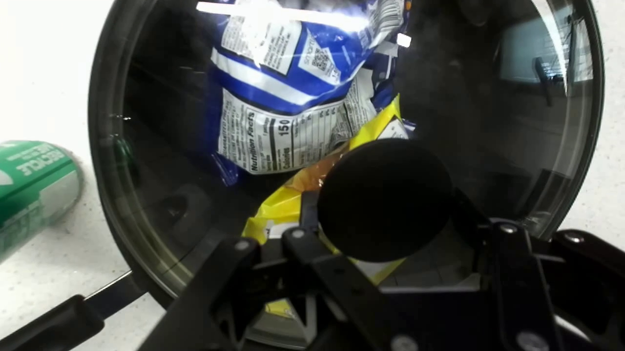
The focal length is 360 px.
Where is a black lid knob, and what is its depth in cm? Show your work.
Pixel: (386, 195)
Endpoints: (329, 238), (440, 162)
Size in the image = √((440 - 329)² + (238 - 162)²) = 135 px
True size ≈ 5.7 cm
Distance from the camera = focal length × true size / size in the image = 360 × 5.7 / 135 = 15.2 cm
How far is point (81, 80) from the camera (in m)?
0.23
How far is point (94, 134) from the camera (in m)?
0.18
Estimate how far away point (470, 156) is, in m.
0.28
